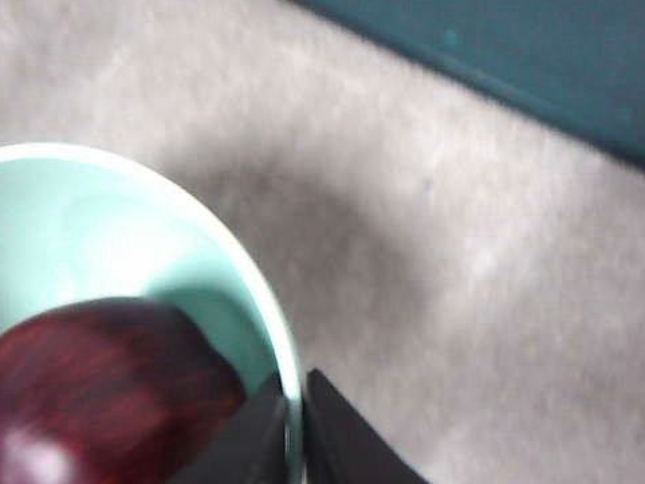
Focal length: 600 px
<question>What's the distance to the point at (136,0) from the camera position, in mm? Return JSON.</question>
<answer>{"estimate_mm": 202}</answer>
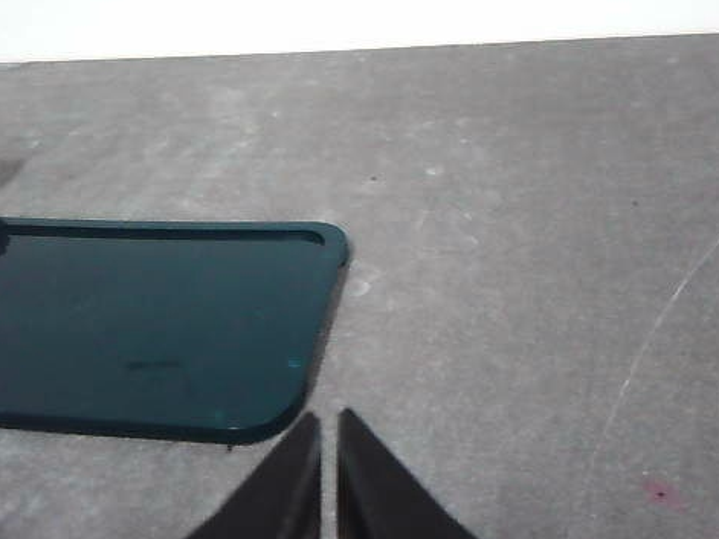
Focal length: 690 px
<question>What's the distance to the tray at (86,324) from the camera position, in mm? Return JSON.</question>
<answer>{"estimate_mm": 343}</answer>
